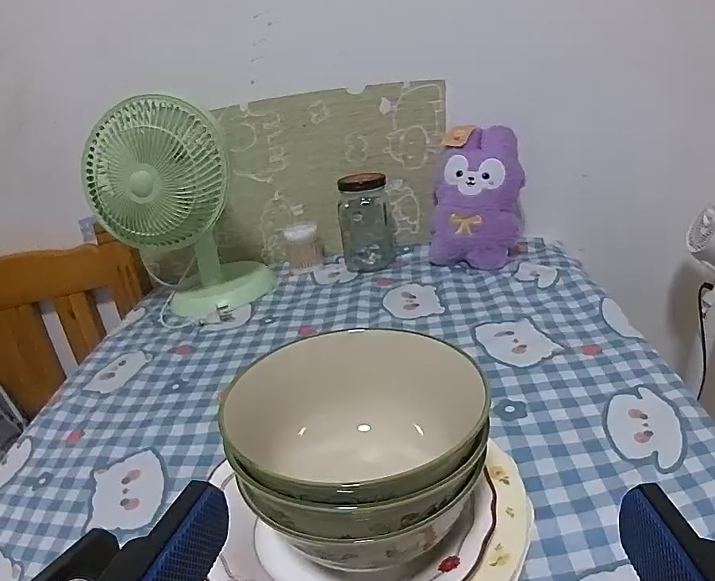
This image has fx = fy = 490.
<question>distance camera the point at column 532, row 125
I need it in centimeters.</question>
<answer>About 73.0 cm from the camera.</answer>
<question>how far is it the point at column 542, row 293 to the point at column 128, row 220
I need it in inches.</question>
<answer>My estimate is 21.6 in.</answer>
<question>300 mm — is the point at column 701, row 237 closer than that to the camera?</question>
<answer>Nope.</answer>
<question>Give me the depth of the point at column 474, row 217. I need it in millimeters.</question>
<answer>Around 677 mm.</answer>
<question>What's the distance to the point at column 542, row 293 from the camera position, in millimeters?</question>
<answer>589 mm from the camera.</answer>
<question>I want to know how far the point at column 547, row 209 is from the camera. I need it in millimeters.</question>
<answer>Its depth is about 781 mm.</answer>
